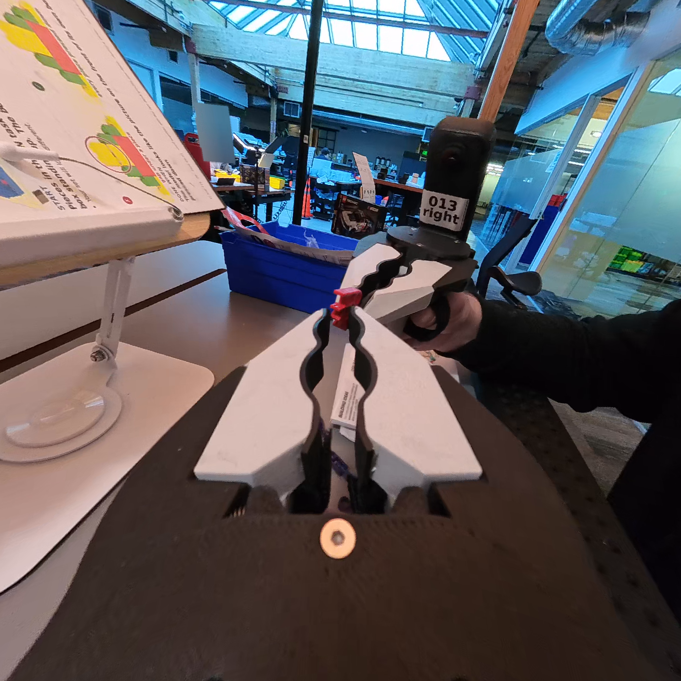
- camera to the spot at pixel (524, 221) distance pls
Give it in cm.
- 193 centimetres
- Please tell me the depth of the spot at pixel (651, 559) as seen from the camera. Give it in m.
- 0.25 metres
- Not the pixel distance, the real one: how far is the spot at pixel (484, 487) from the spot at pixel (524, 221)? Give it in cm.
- 238 centimetres
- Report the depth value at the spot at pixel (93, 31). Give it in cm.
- 26 centimetres
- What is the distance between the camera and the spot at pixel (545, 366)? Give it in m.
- 0.37 metres
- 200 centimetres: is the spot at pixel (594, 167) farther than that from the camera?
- Yes
